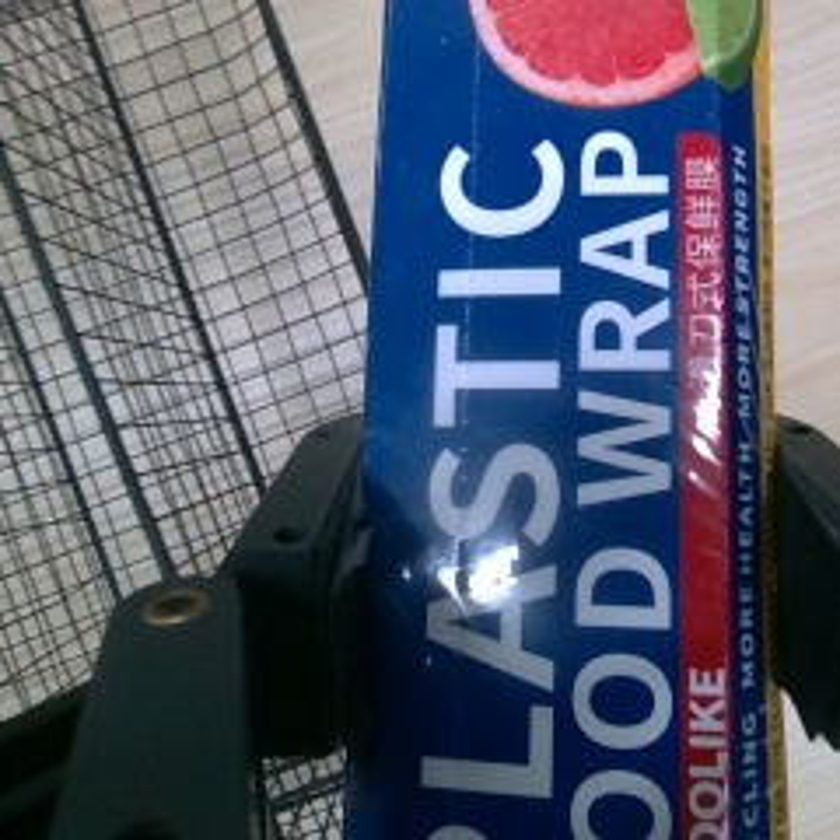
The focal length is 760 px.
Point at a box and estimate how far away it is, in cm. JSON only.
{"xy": [572, 708], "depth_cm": 8.0}
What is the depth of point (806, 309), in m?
0.342
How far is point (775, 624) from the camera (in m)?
0.085
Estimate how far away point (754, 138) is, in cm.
8.7
